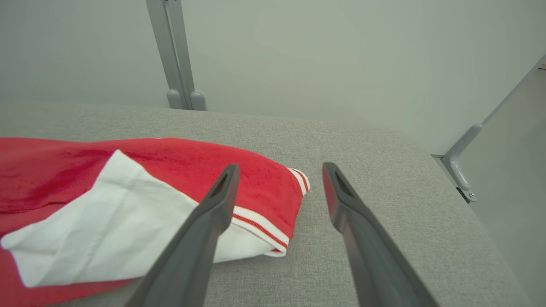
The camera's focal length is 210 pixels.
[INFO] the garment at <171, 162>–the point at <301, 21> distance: 0.467 metres
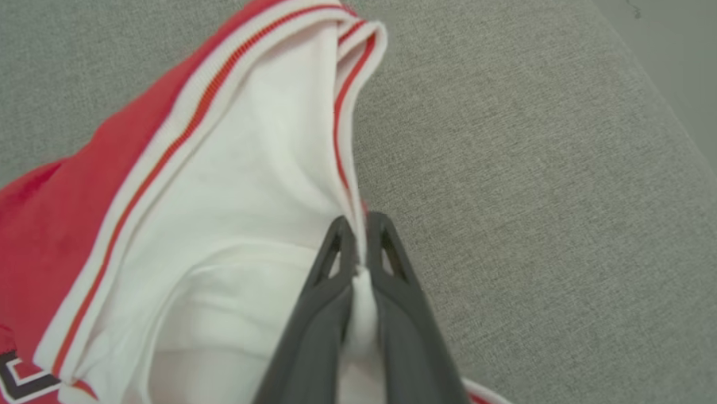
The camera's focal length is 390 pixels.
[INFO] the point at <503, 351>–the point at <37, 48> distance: 0.286 metres
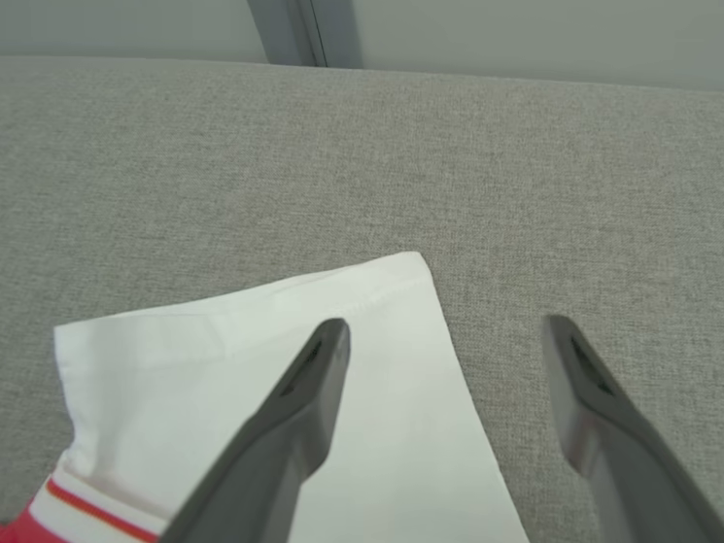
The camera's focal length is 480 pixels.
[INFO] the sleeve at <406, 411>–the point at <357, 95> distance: 0.158 metres
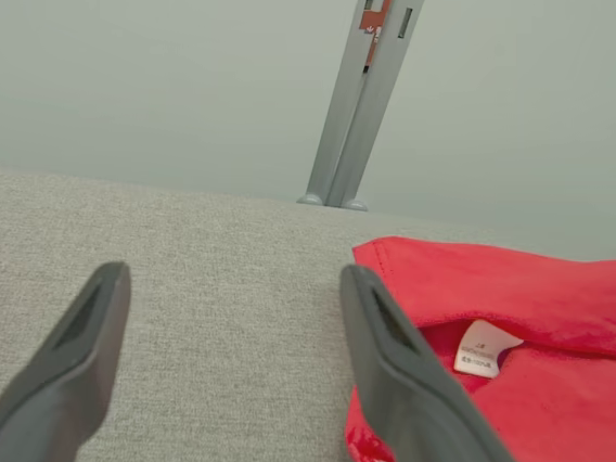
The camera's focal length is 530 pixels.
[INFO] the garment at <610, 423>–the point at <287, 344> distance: 0.145 metres
